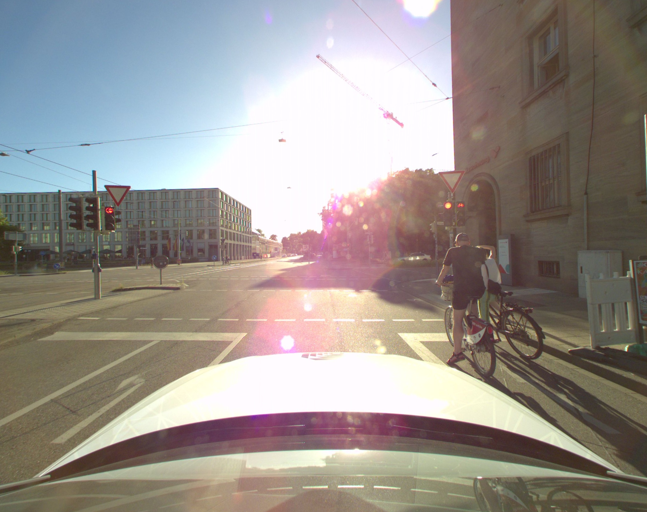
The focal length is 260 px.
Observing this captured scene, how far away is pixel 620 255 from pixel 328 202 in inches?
1839

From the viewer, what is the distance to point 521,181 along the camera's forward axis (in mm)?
9776

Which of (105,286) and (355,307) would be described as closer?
(355,307)

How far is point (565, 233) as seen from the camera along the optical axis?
26.7ft

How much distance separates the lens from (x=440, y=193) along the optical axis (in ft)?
139

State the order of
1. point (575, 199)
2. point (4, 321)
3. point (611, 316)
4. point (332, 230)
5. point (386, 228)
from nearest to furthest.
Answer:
point (611, 316)
point (4, 321)
point (575, 199)
point (386, 228)
point (332, 230)

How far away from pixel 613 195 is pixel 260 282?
45.0 ft

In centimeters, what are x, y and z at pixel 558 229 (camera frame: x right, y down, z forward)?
(737, -83, 836)

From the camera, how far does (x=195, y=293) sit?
1041 cm

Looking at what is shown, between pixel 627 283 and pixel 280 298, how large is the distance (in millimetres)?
8123

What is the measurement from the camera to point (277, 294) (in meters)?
10.2

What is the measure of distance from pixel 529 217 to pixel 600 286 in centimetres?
672

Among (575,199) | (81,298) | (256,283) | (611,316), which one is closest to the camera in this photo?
(611,316)

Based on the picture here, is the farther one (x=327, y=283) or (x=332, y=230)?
(x=332, y=230)

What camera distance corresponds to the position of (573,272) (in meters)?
7.95

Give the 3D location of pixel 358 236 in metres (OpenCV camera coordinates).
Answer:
(5.69, -3.25, 44.20)

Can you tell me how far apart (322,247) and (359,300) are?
64132mm

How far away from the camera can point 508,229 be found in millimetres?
10536

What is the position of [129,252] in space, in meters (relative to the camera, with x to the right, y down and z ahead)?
(-59.35, -0.98, 78.64)

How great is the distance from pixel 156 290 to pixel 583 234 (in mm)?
15056

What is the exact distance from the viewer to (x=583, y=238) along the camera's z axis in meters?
7.56

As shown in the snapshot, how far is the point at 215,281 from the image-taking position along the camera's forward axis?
50.1 ft

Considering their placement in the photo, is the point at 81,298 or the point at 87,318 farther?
the point at 81,298
